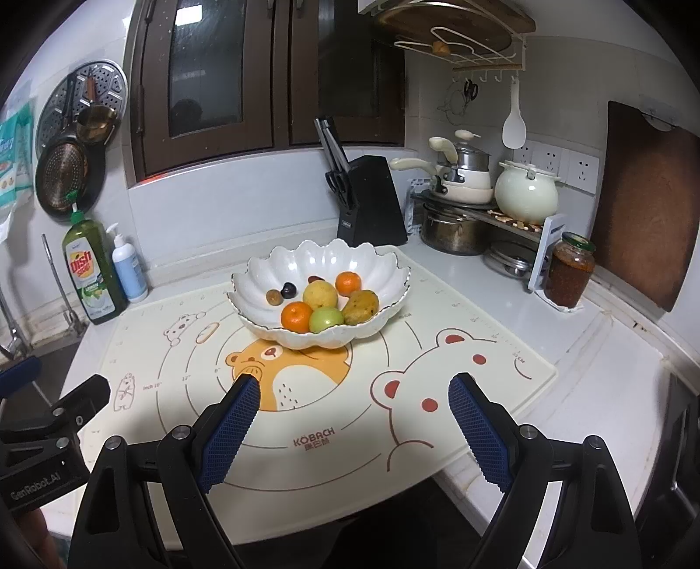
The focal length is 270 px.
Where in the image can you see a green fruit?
(326, 318)

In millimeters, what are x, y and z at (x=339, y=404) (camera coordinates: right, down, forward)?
(-17, 118, 294)

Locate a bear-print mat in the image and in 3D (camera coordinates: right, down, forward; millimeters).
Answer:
[333, 412], at (-23, 124, 285)

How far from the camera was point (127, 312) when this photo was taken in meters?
0.440

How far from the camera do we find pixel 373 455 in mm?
238

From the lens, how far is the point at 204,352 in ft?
1.171

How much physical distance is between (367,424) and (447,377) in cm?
12.4

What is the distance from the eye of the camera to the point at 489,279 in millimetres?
547

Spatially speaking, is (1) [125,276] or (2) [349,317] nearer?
(2) [349,317]

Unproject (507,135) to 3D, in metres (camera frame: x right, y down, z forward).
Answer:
(0.359, -0.388, 0.468)

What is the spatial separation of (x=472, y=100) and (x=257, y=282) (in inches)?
27.41

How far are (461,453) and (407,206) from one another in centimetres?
63.4

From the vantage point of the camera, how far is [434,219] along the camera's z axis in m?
0.596

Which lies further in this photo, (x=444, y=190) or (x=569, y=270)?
(x=444, y=190)

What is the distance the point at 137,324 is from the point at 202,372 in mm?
238

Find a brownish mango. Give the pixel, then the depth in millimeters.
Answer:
(360, 307), 382 millimeters

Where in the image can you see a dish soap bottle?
(90, 272)

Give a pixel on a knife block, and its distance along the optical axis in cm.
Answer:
(372, 201), 58.4 cm

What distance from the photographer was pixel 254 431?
0.844 ft

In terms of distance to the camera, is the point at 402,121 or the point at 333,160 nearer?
the point at 333,160

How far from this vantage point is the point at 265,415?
0.907 ft

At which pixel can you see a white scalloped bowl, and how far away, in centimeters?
(324, 263), 52.0 centimeters

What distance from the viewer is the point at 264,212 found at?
23.66 inches
